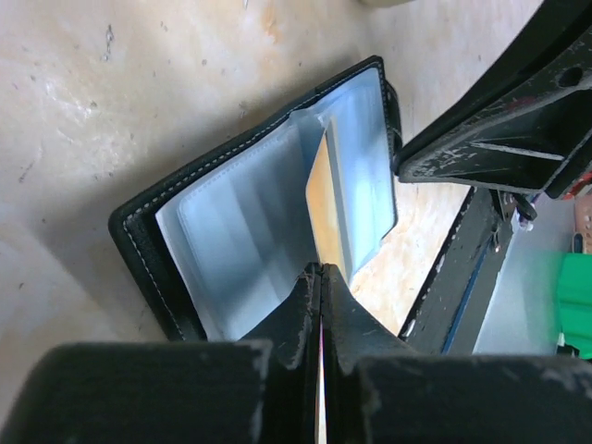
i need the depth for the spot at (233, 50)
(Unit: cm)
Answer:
15.8 cm
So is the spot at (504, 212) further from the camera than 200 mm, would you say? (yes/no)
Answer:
yes
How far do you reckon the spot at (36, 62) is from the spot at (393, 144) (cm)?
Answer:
16.5 cm
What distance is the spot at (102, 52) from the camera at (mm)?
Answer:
123 mm
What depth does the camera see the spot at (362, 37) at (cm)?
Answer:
21.9 cm
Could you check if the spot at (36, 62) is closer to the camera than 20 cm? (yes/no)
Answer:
yes
